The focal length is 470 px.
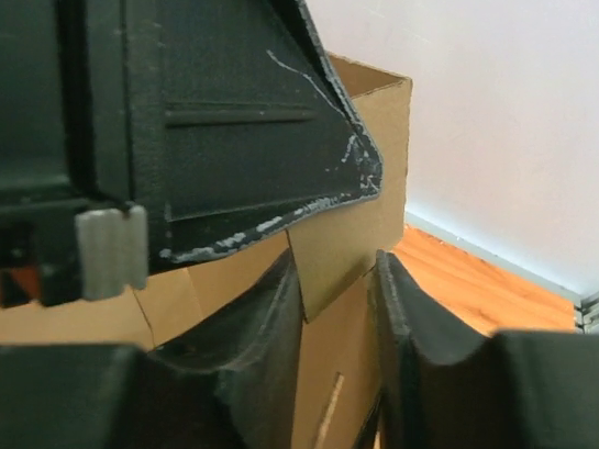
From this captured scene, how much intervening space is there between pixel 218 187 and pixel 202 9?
0.104ft

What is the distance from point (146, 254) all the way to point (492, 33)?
0.492 meters

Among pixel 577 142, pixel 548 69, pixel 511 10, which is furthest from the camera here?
pixel 577 142

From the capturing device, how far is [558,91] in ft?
1.582

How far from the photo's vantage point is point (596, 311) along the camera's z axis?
68.9cm

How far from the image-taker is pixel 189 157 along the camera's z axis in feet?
0.280

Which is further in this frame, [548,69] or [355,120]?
[548,69]

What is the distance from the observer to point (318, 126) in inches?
4.25

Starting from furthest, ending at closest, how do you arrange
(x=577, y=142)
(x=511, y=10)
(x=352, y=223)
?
(x=577, y=142) → (x=511, y=10) → (x=352, y=223)

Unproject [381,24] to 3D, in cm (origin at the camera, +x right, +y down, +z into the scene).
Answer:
(8.9, -21.5, 49.4)

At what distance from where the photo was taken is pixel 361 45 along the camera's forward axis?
52.0 cm

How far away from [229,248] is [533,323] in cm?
65.7

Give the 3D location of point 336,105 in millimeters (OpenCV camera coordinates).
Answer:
(9, -28, 111)

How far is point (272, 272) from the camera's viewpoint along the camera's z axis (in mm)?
122

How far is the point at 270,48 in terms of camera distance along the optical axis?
94 millimetres

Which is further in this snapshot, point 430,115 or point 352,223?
point 430,115

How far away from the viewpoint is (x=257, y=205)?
99 millimetres

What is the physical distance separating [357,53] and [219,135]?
482mm

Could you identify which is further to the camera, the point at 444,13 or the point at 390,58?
the point at 390,58

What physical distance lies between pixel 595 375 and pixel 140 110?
0.195ft

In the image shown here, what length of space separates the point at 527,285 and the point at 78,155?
0.709m

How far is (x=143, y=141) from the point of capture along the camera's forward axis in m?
0.066

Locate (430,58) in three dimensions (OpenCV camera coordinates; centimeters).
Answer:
(14.5, -18.3, 50.4)
